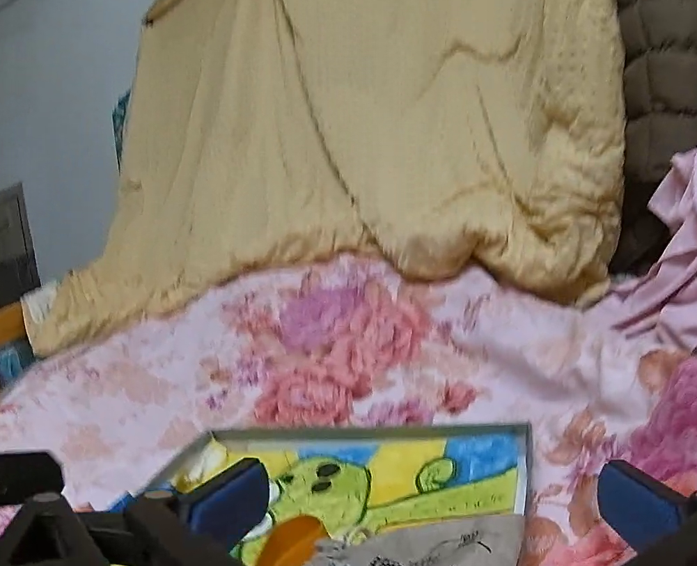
Between the spot at pixel <222, 98> and the spot at pixel <40, 244>, the more distant from the lens is the spot at pixel <40, 244>.
Measured from the camera, the spot at pixel <72, 206> is 146.9 cm away.
Of the spot at pixel <333, 52> and the spot at pixel <590, 408>, the more remote from the camera is the spot at pixel <333, 52>.
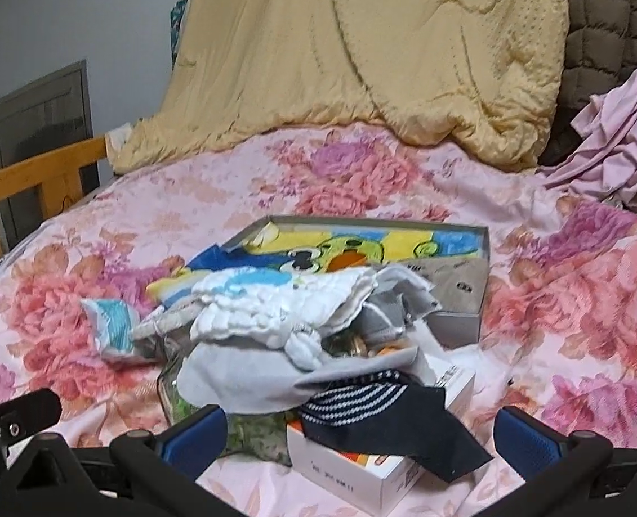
Between the spot at pixel <530, 146> and the spot at pixel <26, 281>, the more distant from the lens is the spot at pixel <530, 146>.
Measured from the camera, the spot at pixel <107, 91> is 150.8 cm away.
Of the spot at pixel <366, 32> and the spot at pixel <279, 322>, the more remote from the camera is the spot at pixel <366, 32>.
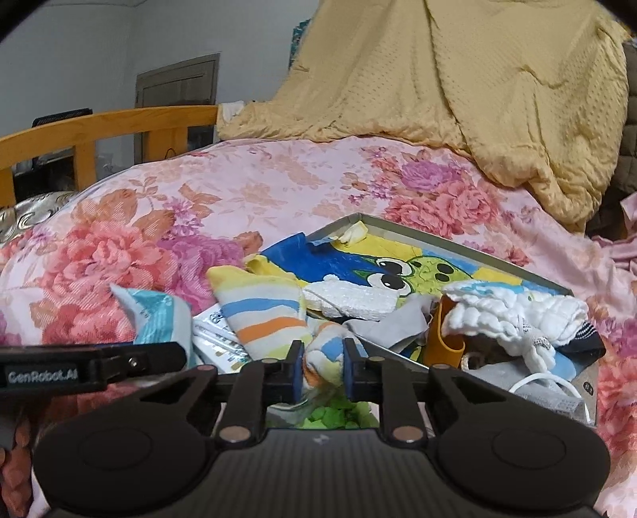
Between the spot at pixel <313, 245> and the spot at pixel <210, 296>, the more distant from the lens is the spot at pixel <313, 245>.
Measured from the camera, the spot at pixel <229, 338> is 20.0 cm away.
Of the spot at pixel <147, 238> and the spot at pixel <270, 87>, the more remote from the camera is the spot at pixel <270, 87>.
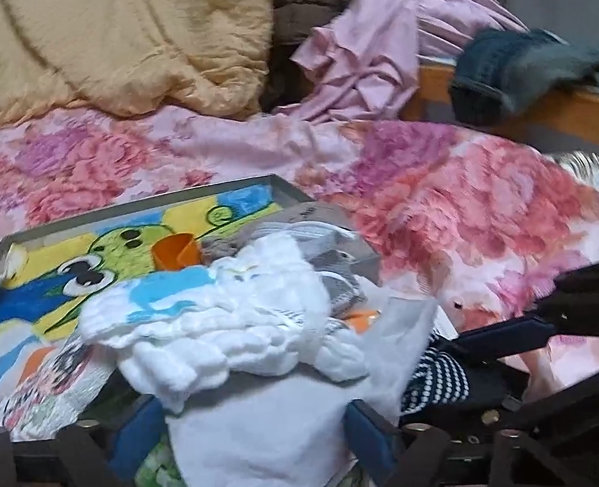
Between the spot at pixel <501, 460> and the spot at pixel <423, 26>, the more distant from the lens is the spot at pixel <423, 26>.
Measured from the camera, the spot at pixel <18, 288> is 36.7 cm away.
Of the spot at pixel <115, 93> and the spot at pixel <255, 205>, the more remote from the camera is the spot at pixel <115, 93>.
